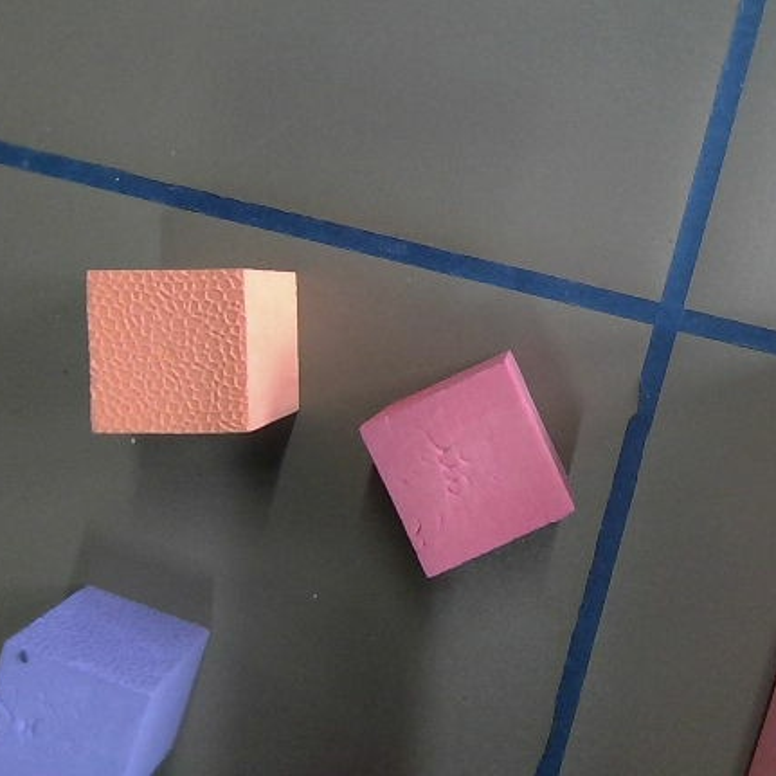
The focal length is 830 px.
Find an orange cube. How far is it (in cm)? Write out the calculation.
Pixel: (191, 344)
Opposite edges: (91, 352), (296, 350)
Apparent size = √((296 − 91)² + (352 − 350)²) = 205 px
True size ≈ 7.9 cm
Distance from the camera = focal length × true size / apparent size = 830 × 7.9 / 205 = 32.0 cm
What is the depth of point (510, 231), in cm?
35.3
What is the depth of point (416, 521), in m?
0.304
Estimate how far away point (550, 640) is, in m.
0.365
